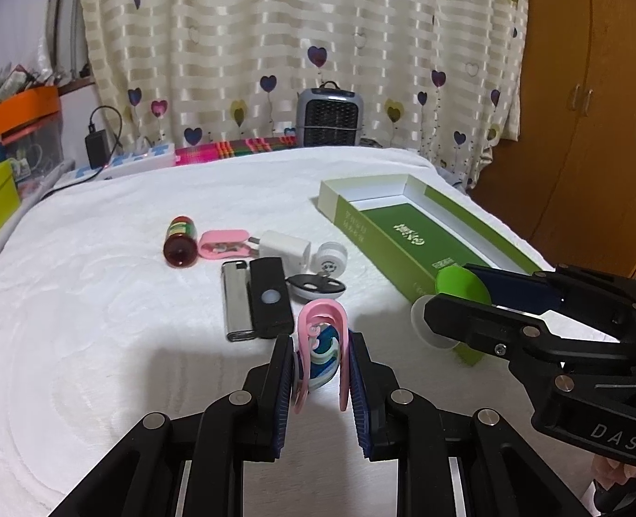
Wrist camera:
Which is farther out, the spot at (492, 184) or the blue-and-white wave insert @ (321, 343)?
the spot at (492, 184)
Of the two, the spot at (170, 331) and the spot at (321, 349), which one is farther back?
the spot at (170, 331)
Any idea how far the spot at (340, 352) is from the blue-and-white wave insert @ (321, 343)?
9mm
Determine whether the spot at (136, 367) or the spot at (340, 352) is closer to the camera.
the spot at (340, 352)
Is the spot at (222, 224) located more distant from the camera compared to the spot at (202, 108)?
no
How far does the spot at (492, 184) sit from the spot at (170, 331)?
1162mm
